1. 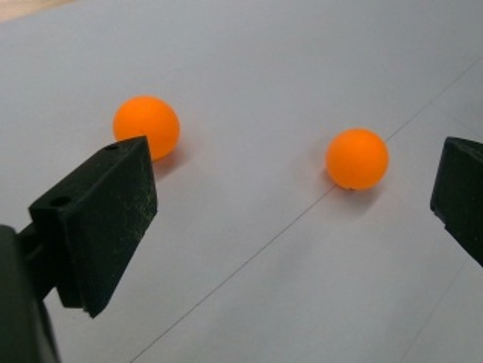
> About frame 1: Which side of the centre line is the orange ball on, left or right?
right
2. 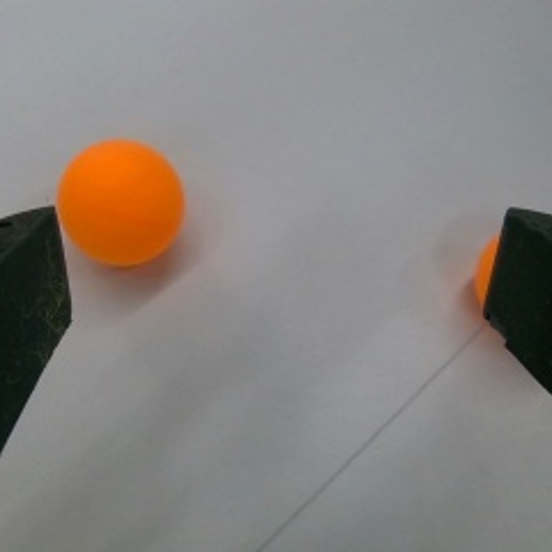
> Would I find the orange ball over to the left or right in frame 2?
left
